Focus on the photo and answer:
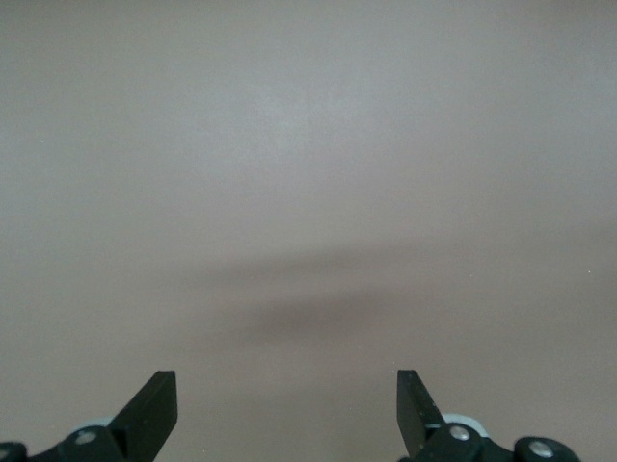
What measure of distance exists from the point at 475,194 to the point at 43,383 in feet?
2.377

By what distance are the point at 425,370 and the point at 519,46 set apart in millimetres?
502

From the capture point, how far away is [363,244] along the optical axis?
1.841 feet

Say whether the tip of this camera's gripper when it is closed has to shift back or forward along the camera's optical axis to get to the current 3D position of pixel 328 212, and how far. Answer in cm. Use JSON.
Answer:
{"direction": "forward", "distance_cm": 38.7}

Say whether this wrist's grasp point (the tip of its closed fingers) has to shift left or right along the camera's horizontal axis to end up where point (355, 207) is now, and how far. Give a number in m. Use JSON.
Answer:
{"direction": "right", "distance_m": 0.075}

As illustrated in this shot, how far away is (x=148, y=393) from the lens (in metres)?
0.129

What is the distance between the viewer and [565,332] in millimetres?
596

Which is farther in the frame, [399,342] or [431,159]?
[399,342]

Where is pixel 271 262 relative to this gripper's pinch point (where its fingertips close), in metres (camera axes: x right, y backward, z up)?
(-0.050, -0.396, 0.022)

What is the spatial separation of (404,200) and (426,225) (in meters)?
0.051

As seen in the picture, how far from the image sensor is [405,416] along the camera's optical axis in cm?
14.0

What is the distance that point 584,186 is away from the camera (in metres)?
0.558

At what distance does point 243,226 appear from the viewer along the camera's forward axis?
1.804 ft

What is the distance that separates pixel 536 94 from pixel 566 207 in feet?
0.573

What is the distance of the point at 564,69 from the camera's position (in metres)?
0.530

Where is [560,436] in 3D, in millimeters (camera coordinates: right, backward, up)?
(420, -625, -340)

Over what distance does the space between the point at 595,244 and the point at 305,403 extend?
20.44 inches

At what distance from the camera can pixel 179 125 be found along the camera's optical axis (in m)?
0.524

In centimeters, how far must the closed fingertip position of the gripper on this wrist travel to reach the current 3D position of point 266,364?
44.9

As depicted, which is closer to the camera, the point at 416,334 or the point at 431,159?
the point at 431,159

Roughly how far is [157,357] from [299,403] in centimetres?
23.5

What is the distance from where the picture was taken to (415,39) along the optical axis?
1.694 ft

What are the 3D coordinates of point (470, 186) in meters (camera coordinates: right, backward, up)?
(0.237, -0.552, 0.073)

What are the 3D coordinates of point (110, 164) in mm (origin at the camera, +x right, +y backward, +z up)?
(-287, -529, 101)

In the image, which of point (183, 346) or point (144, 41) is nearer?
point (144, 41)
